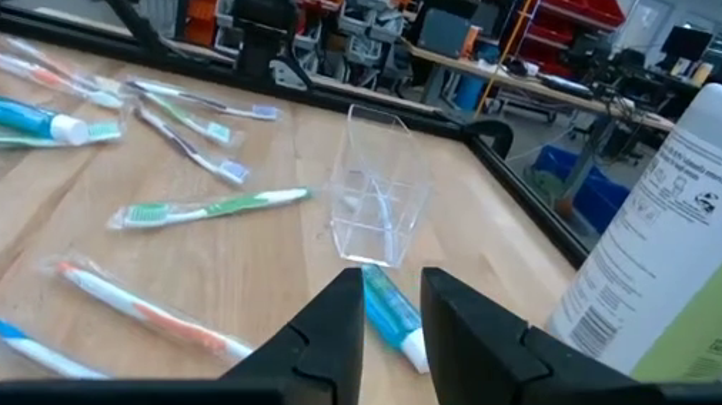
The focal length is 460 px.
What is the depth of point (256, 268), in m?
0.340
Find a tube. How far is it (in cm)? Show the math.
Pixel: (390, 314)
Endpoints: (378, 333), (411, 305)
Size in the image = √((411 − 378)² + (333 − 305)²) = 43 px
Physical size ≈ 3.0 cm
Distance = focal length × physical size ÷ size in the image = 460 × 3.0 ÷ 43 = 32.1 cm
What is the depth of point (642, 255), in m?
0.294
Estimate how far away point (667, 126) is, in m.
2.570
